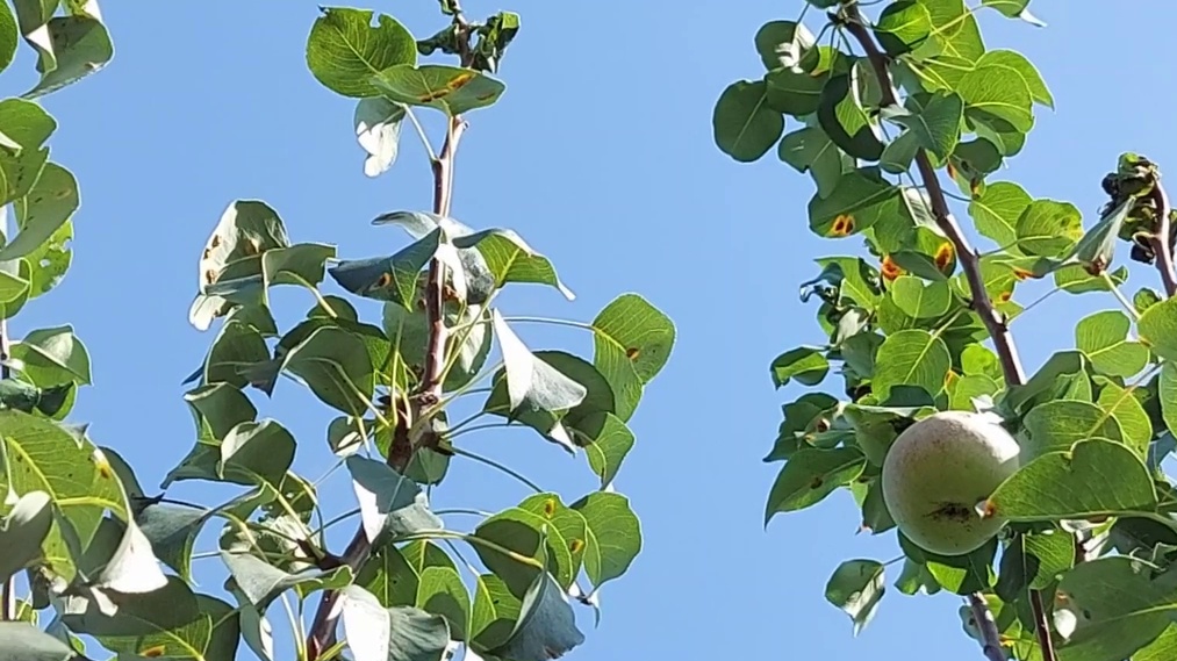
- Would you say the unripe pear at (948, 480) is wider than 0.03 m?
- Yes.
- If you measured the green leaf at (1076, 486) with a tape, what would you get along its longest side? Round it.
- 0.07 m.
